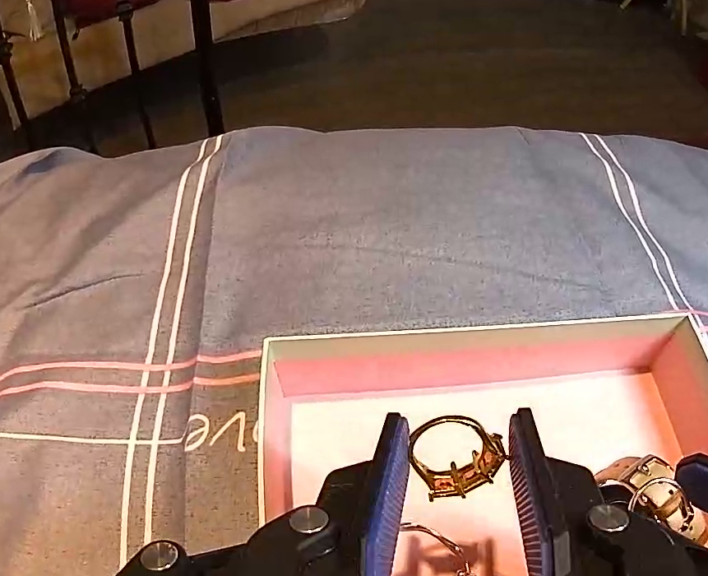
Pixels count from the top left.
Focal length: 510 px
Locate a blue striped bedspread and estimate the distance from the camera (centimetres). <51, 277>, 30.5 cm
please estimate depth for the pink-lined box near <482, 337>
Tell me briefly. From the lens, the pink-lined box near <482, 337> is about 20.7 cm away.
